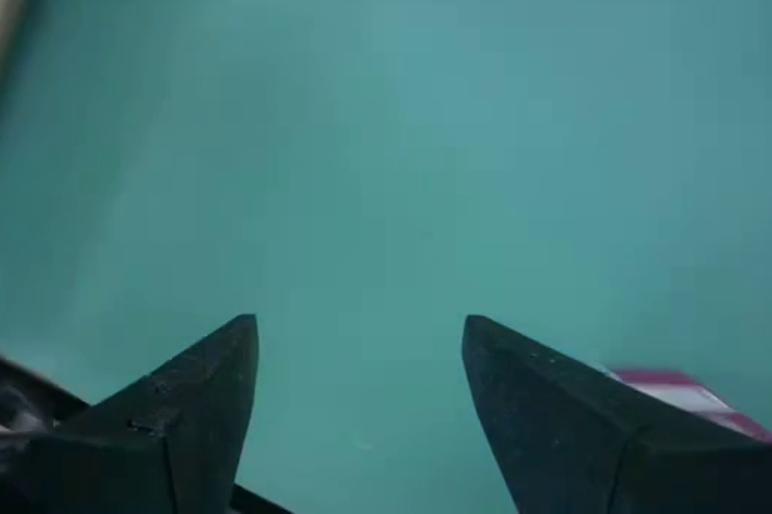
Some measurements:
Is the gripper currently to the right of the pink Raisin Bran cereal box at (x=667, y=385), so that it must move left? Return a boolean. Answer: false
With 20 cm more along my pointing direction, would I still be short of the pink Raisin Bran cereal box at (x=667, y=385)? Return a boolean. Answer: false
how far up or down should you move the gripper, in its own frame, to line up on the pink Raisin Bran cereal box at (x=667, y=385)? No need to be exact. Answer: down 9 cm
